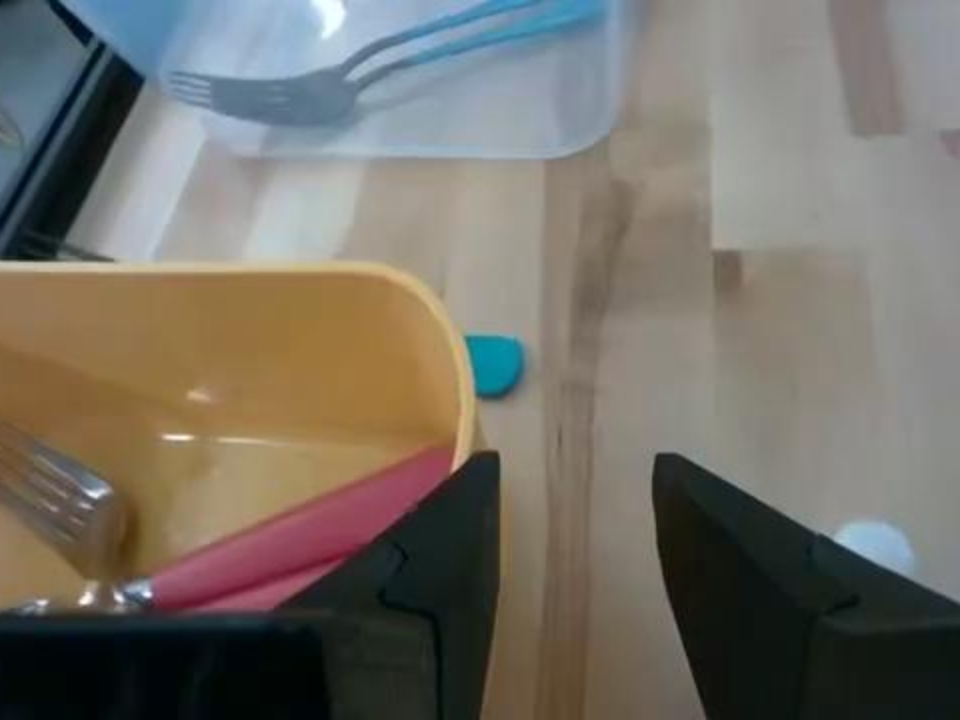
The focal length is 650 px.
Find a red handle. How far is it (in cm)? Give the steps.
Position in the image: (329, 527)
Endpoints: (295, 509), (318, 562)
Size in pixels = sqrt((318 - 295)**2 + (562 - 509)**2) = 58 px
Actual size ~ 1.6 cm
Depth = focal length * actual size / size in pixels = 650 * 1.6 / 58 = 17.9 cm
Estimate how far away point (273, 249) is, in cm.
24.8
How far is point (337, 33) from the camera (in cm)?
29.8
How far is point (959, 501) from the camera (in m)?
0.157
